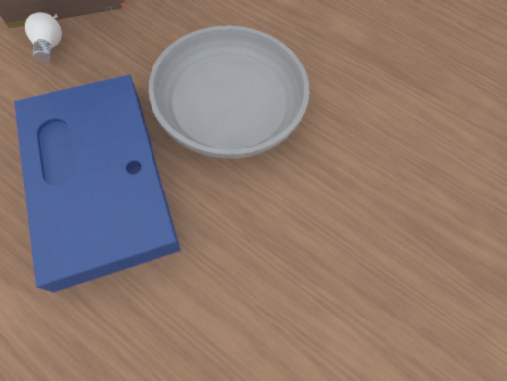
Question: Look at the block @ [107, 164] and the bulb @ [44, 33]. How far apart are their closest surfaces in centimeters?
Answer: 4.2 cm.

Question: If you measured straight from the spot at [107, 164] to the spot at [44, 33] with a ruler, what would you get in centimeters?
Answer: 12.7 cm.

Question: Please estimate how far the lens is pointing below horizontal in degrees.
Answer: 66 deg.

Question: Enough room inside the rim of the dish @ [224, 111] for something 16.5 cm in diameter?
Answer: No.

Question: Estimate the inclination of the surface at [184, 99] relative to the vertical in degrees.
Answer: 90 deg.

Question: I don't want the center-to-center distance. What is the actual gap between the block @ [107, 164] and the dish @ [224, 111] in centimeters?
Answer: 0.8 cm.

